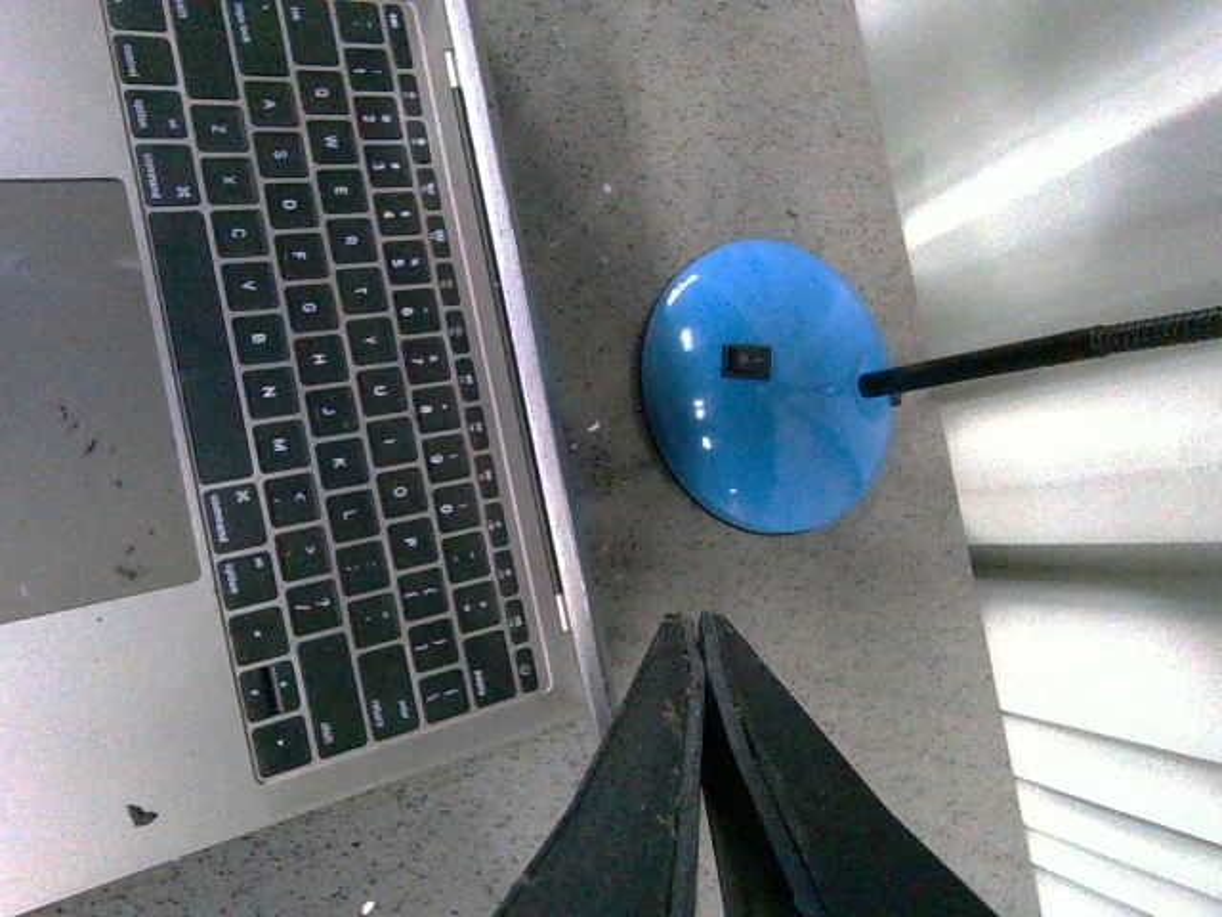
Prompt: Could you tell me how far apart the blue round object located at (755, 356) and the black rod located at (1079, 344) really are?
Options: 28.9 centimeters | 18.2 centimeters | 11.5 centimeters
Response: 11.5 centimeters

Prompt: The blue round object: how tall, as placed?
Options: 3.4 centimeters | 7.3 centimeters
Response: 3.4 centimeters

